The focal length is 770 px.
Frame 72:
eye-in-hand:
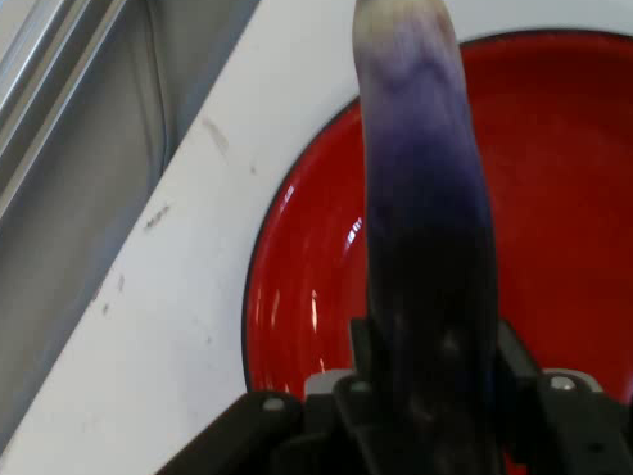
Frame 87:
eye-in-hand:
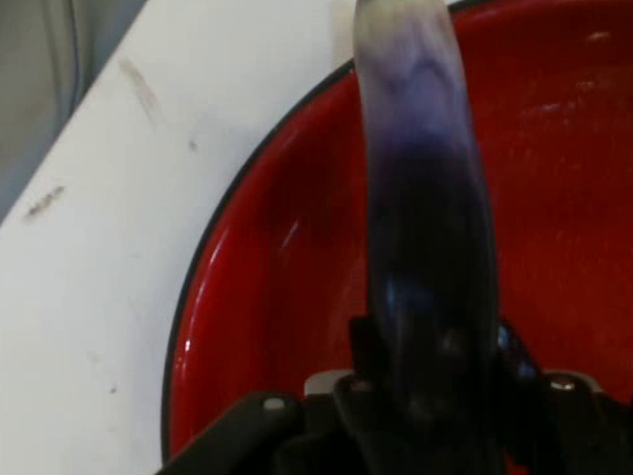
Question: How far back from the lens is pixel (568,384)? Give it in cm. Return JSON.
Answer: {"result_cm": 13.6}

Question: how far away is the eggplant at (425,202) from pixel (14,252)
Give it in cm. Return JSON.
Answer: {"result_cm": 18.7}

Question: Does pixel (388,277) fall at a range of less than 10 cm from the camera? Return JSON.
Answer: {"result": false}

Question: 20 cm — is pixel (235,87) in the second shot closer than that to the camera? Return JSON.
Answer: {"result": false}

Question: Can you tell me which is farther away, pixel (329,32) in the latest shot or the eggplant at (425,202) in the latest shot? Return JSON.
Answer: {"result": "pixel (329,32) in the latest shot"}

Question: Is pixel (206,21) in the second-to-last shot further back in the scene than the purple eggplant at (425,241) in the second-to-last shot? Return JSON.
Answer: {"result": true}

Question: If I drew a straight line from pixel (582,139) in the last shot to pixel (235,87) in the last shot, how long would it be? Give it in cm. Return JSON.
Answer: {"result_cm": 11.7}

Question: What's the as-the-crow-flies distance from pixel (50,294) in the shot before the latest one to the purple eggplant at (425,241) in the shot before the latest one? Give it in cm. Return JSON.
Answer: {"result_cm": 43.1}

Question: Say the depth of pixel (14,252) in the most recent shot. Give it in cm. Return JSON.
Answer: {"result_cm": 28.5}

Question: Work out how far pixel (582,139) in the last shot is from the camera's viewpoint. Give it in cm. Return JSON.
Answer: {"result_cm": 24.6}

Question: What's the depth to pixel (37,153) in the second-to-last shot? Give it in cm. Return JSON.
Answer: {"result_cm": 47.1}

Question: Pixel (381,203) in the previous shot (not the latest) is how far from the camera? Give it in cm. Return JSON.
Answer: {"result_cm": 15.4}

